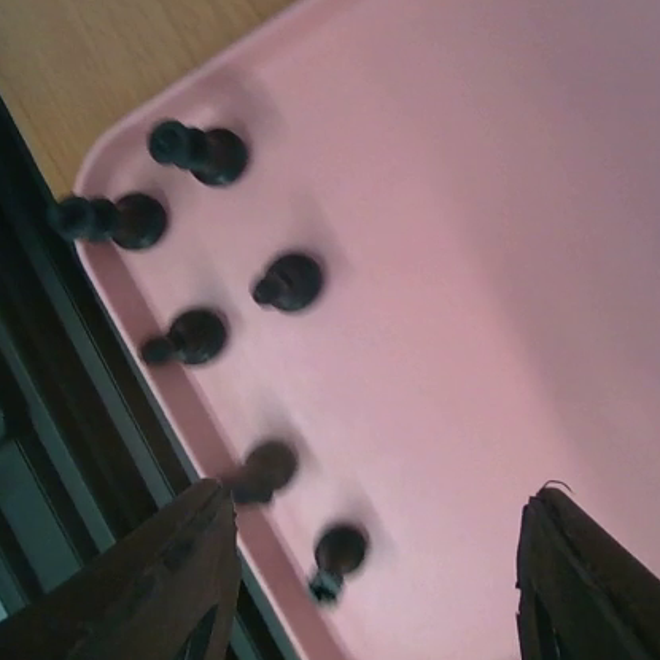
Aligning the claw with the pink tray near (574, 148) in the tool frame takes 5.6 cm right and 3.2 cm up.
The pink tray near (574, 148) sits 13.2 cm from the gripper's fingertips.
